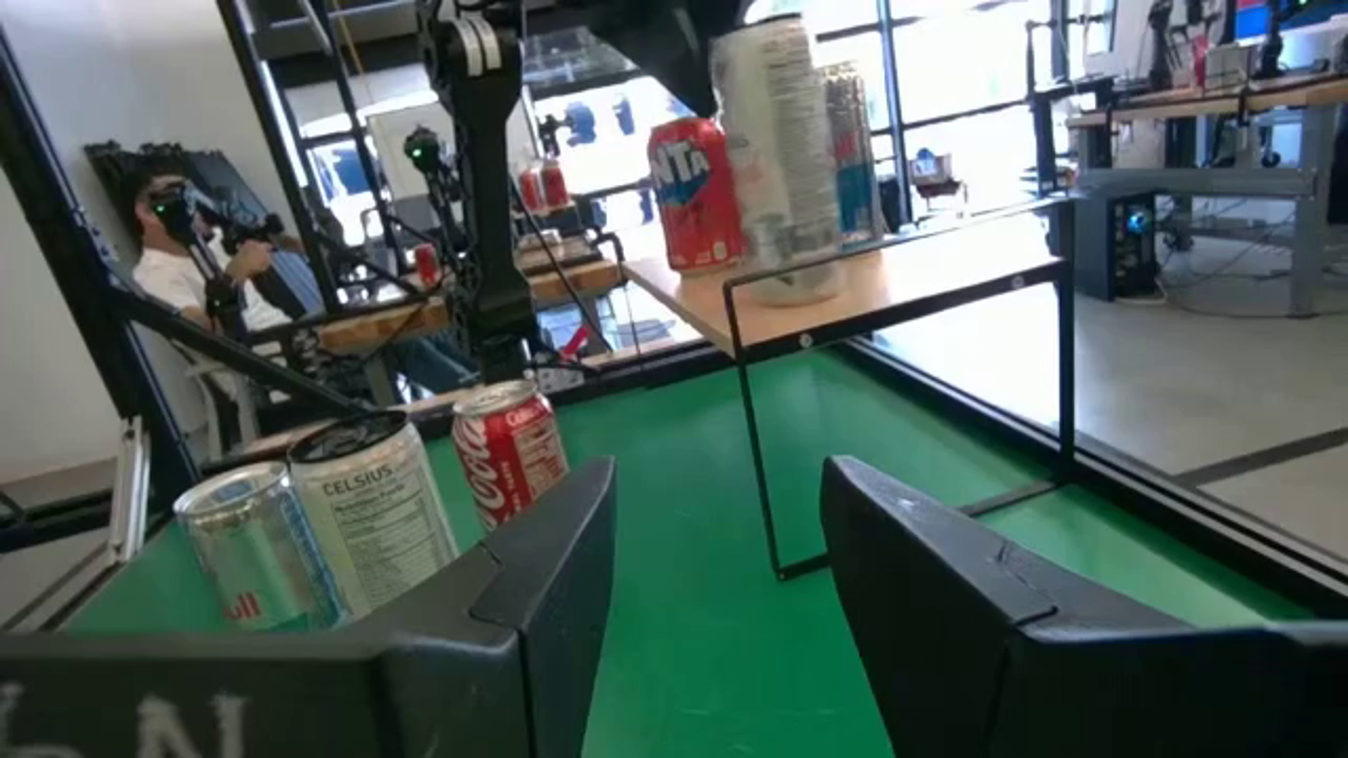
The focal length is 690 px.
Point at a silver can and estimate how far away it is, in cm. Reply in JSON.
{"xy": [241, 514], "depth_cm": 38.2}
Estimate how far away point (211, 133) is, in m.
3.498
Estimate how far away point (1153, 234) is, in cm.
313.4
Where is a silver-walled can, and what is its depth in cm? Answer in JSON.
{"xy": [367, 487], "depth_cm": 33.4}
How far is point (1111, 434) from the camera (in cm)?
212.0
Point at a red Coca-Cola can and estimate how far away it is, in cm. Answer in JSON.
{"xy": [508, 439], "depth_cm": 43.2}
